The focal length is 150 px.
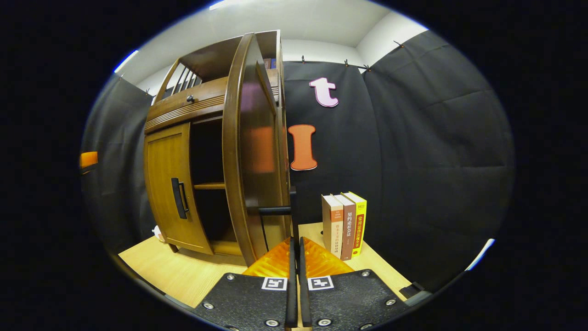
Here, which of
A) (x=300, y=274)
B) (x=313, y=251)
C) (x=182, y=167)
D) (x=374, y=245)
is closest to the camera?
(x=300, y=274)

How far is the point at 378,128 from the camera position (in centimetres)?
93.6

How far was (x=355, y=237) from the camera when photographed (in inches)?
18.65

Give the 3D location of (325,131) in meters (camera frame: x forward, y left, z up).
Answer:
(0.953, -0.209, 0.291)

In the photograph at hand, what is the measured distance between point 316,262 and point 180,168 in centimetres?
49.9

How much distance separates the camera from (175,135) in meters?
0.37

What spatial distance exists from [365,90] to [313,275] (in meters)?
1.33

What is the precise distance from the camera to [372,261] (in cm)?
41.7

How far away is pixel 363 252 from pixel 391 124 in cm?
90.5

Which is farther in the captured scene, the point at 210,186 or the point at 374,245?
the point at 374,245

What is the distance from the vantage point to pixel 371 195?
3.078 feet

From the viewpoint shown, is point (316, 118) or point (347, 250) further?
point (316, 118)

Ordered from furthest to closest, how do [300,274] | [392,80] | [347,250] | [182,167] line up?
[392,80], [347,250], [182,167], [300,274]

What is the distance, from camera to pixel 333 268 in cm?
7.4

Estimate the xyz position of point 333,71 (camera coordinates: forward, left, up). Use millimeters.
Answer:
(960, -327, 939)

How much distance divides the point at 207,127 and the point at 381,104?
3.684ft

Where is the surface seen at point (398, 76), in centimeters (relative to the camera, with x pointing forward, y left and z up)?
(64.2, -73.0, 74.4)

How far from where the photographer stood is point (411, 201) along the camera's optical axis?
2.231ft

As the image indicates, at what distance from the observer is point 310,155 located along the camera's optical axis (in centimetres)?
95.2

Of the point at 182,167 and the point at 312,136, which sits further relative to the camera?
the point at 312,136

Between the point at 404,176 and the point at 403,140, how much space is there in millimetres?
264

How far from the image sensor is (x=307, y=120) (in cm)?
94.8

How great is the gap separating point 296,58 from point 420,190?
150.6cm
